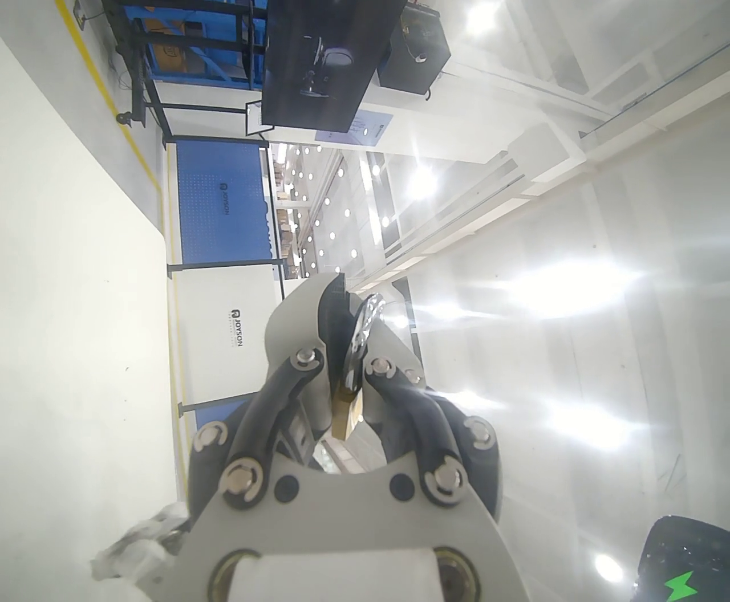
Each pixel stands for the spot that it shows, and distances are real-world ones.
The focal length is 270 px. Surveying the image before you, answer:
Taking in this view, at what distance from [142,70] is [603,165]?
5.655 m

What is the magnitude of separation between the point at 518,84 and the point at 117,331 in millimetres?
4864

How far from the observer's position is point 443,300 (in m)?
6.223

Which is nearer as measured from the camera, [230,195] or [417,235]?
[230,195]

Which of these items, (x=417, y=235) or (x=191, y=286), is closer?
(x=191, y=286)

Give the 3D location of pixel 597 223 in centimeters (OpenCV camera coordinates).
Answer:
(374.7, -118.7, 400.8)

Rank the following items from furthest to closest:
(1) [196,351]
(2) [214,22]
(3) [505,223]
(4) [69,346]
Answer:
(3) [505,223]
(1) [196,351]
(2) [214,22]
(4) [69,346]

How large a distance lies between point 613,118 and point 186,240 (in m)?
5.772

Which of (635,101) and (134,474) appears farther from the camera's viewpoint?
(635,101)

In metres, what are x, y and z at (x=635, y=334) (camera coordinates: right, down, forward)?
(4.021, 0.499, 3.649)

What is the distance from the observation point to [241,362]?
9.416ft

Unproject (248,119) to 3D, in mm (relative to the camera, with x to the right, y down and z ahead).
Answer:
(-972, -1653, 2426)

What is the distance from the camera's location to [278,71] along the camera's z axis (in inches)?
73.52

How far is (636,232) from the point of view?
140.89 inches

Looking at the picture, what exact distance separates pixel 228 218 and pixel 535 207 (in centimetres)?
488.8

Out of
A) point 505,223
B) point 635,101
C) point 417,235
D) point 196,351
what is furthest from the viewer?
point 417,235

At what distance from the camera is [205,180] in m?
2.972

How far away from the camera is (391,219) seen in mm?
6491

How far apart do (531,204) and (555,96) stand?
165.7 centimetres

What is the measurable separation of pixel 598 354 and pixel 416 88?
181.27 inches

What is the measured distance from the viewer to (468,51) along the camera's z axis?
319.0cm

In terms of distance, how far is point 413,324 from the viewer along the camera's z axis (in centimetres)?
692.4

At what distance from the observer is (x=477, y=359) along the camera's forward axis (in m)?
5.650
